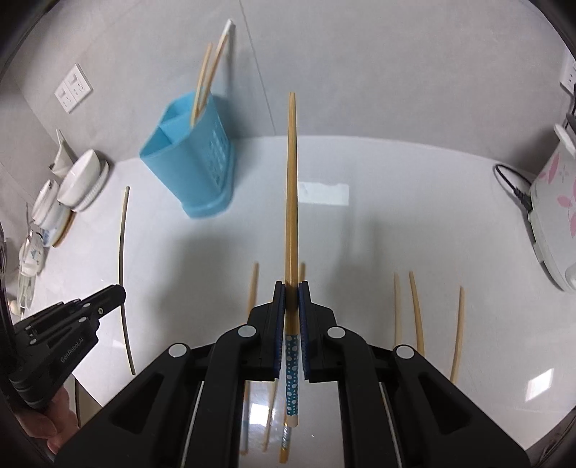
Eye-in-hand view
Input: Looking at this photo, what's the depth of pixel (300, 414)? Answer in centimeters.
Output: Its depth is about 17.1 centimetres.
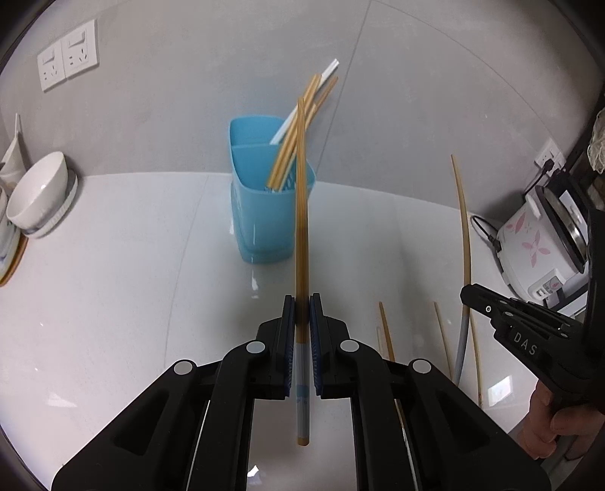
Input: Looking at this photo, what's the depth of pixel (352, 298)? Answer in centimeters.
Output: Its depth is about 30.7 centimetres.
